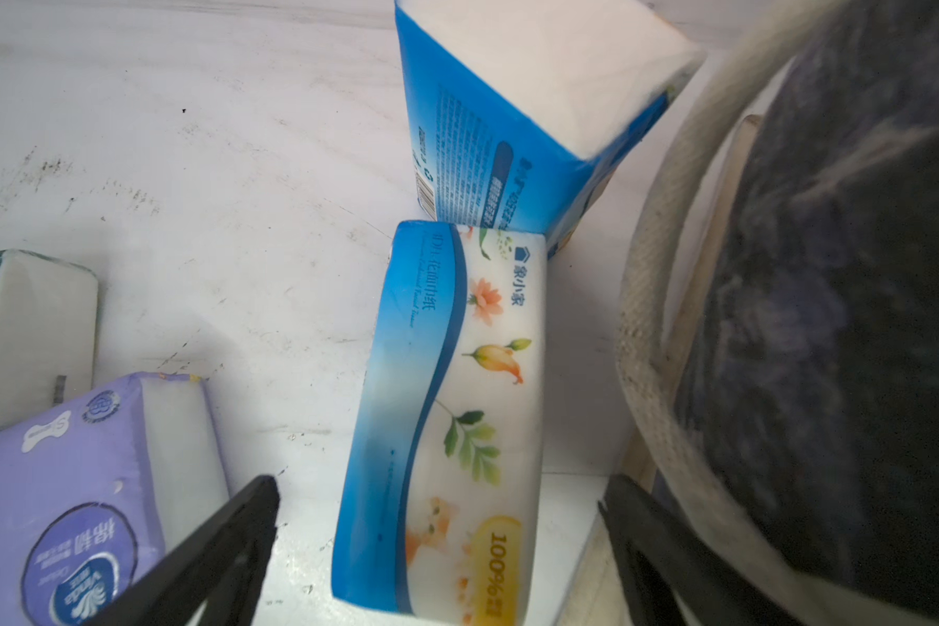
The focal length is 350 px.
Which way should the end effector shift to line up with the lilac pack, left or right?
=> left
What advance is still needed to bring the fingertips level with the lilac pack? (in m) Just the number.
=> 0.037
